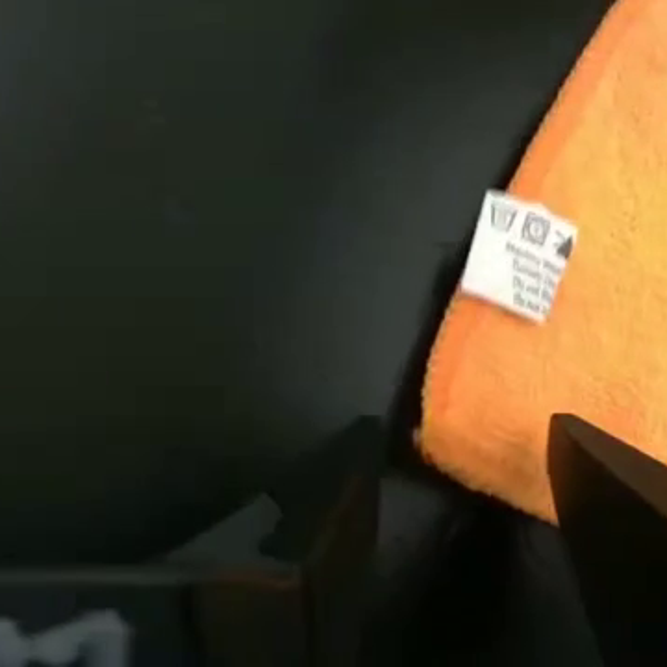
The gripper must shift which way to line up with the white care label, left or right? With the gripper as reference, the white care label sits to the right.
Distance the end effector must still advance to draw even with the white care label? For the fingertips to be even with the white care label, the arm must advance 2.0 cm.
